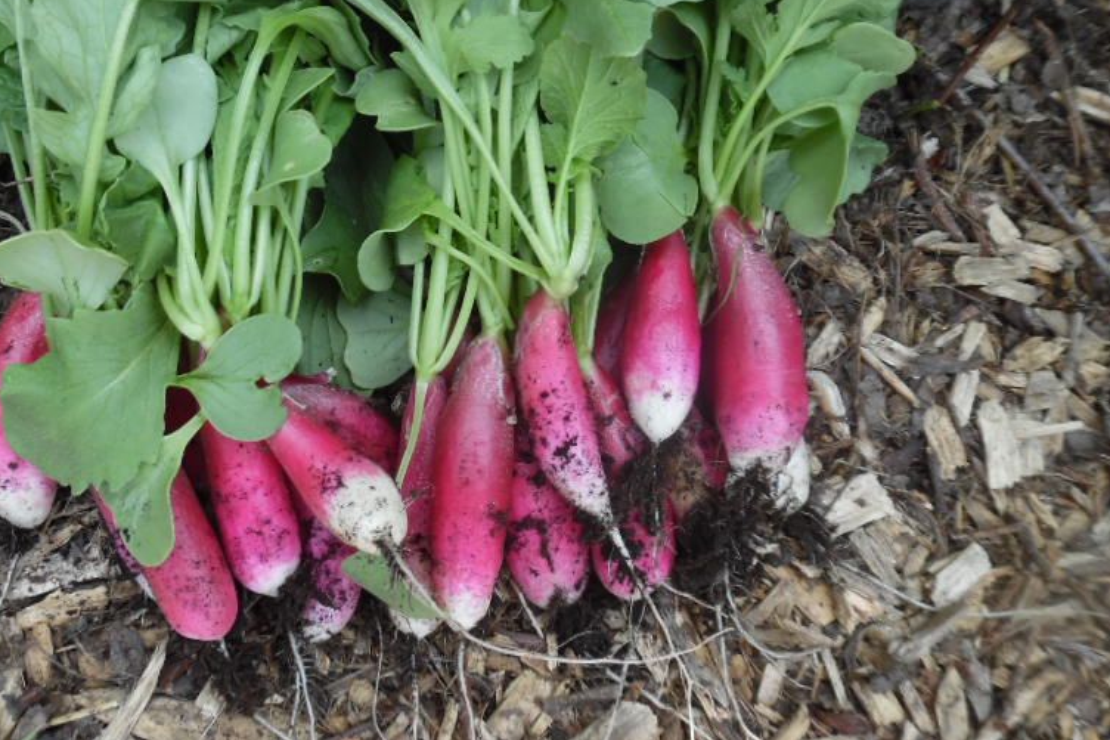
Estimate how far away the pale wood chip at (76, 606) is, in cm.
30.0
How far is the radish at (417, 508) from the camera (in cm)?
29.3
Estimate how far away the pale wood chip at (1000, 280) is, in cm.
31.9
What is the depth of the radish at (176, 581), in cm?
28.1
